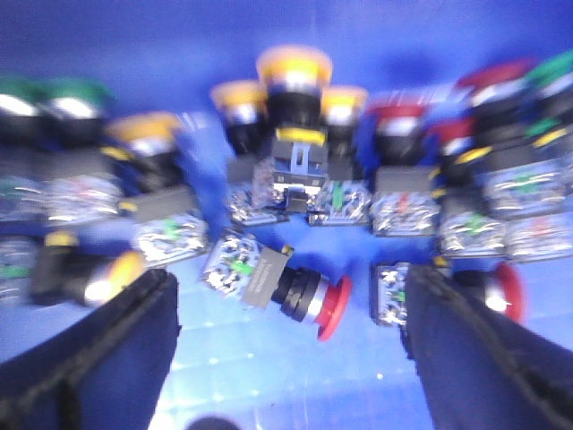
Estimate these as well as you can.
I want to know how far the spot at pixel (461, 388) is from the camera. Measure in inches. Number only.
3.3
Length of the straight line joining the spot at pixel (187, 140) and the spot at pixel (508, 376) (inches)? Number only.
8.5
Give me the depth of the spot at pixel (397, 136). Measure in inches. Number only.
9.4
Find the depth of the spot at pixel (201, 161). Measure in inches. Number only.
10.0
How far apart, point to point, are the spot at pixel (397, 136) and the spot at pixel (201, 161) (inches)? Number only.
4.3
